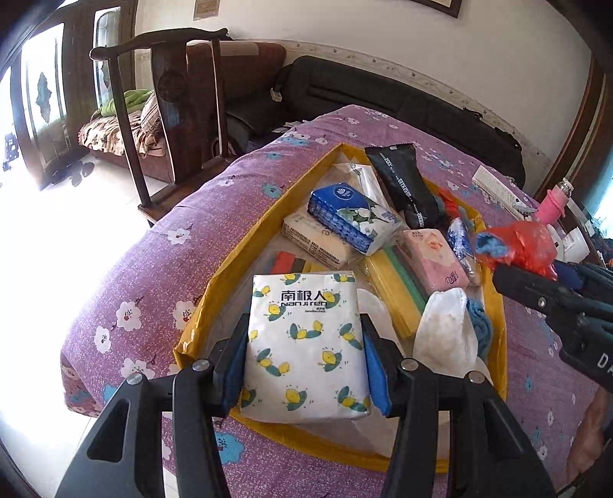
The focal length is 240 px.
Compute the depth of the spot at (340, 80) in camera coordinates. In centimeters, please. 121.7 centimeters.
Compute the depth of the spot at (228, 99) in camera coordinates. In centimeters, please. 108.8 centimeters.
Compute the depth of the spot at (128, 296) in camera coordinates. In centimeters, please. 14.1 centimeters.
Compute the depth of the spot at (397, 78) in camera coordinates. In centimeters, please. 121.7 centimeters.
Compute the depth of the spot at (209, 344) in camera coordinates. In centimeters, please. 13.1 centimeters.
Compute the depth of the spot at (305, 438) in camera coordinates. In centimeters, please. 9.6 centimeters.
